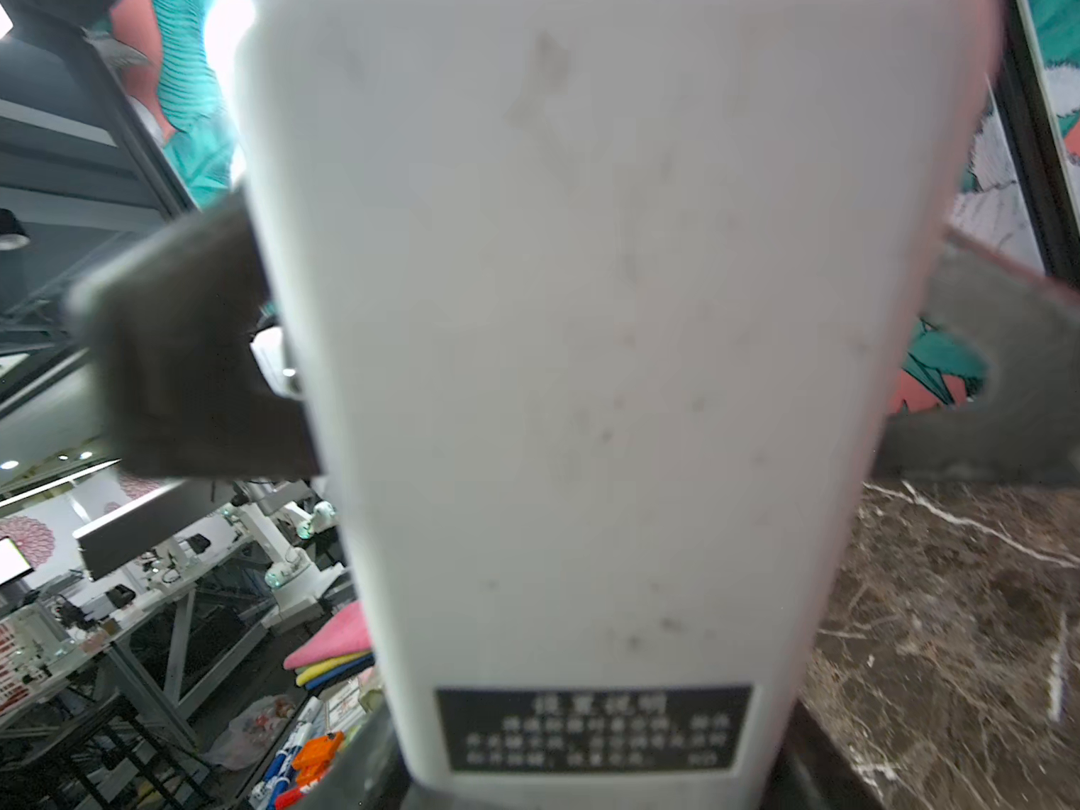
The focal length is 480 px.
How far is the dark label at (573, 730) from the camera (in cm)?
6.1
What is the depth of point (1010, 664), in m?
0.335
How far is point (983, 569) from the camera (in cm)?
40.8
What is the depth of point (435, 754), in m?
0.062
